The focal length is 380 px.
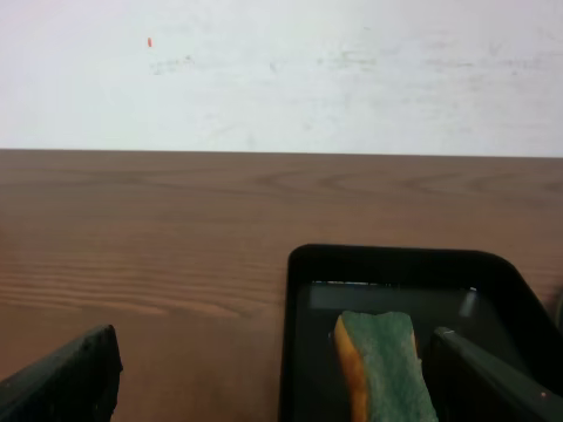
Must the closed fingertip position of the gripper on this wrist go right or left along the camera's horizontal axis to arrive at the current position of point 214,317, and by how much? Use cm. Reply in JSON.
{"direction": "left", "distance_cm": 5.4}

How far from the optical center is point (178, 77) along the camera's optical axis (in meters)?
0.534

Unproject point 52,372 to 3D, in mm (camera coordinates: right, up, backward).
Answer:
(-42, -30, -68)

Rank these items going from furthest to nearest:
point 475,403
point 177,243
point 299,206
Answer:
point 299,206, point 177,243, point 475,403

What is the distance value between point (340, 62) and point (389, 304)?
342 millimetres

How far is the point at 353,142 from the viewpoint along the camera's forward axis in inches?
23.11

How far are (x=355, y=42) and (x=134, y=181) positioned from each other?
354mm

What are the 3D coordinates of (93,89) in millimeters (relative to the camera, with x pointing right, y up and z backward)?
(-276, 178, -548)

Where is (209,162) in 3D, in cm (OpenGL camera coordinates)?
(-11.0, 7.4, -57.9)

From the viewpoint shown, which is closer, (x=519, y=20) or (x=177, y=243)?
(x=177, y=243)

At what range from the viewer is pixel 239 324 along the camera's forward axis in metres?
0.312

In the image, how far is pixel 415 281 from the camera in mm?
342

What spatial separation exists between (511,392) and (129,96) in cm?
58.8

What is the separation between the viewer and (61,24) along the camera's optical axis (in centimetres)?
50.0

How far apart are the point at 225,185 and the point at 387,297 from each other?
268mm

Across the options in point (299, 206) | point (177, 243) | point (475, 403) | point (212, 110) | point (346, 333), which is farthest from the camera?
point (212, 110)

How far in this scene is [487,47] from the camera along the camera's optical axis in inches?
20.12

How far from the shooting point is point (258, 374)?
27.1cm

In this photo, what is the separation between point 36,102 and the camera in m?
0.563

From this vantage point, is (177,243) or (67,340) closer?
(67,340)

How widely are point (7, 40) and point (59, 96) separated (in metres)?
0.093

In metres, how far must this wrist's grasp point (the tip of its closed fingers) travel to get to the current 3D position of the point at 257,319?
0.228

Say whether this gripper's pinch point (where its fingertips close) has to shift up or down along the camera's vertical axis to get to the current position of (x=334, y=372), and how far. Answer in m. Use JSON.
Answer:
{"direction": "down", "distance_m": 0.081}

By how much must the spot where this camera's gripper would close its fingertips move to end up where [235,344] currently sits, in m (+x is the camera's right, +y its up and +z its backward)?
(-0.033, -0.069, -0.199)

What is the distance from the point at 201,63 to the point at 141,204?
21.1 centimetres

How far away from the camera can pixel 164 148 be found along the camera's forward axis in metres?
0.599

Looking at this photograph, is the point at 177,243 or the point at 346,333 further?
the point at 177,243
